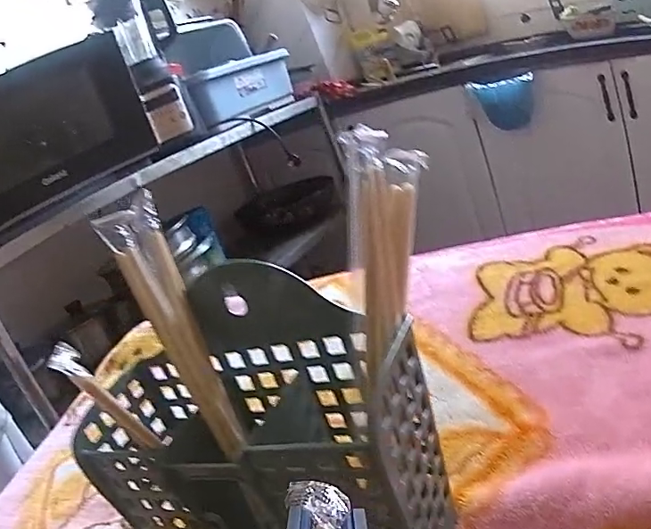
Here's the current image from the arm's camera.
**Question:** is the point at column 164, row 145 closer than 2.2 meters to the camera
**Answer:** Yes

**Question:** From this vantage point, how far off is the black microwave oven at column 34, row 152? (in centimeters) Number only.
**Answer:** 84.0

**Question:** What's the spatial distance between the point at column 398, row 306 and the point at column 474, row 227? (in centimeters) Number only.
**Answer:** 145.2

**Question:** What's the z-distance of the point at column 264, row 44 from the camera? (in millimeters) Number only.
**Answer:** 1916

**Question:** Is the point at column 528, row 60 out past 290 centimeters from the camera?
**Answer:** No

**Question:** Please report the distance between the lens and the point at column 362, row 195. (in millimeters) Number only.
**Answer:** 233

